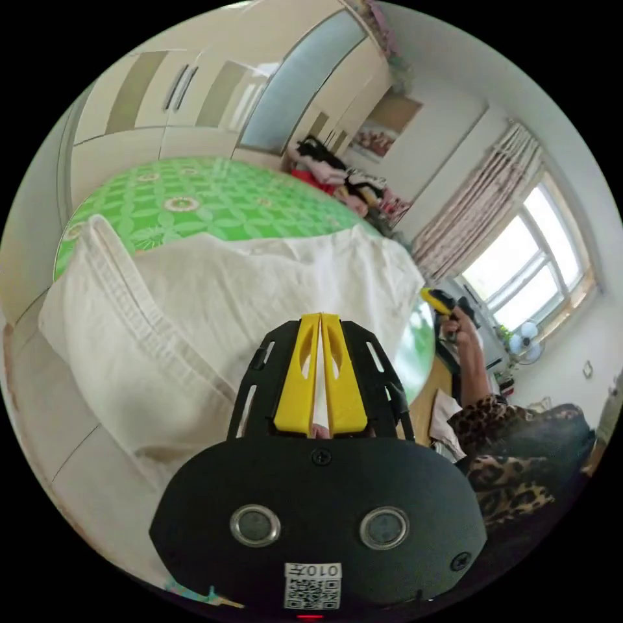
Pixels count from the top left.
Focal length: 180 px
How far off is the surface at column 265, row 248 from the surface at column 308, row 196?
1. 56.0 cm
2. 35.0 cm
1
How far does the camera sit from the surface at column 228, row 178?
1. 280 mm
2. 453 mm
2
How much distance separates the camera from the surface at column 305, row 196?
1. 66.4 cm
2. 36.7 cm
1
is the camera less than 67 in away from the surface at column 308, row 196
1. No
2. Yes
2
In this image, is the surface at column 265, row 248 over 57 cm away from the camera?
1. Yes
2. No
2
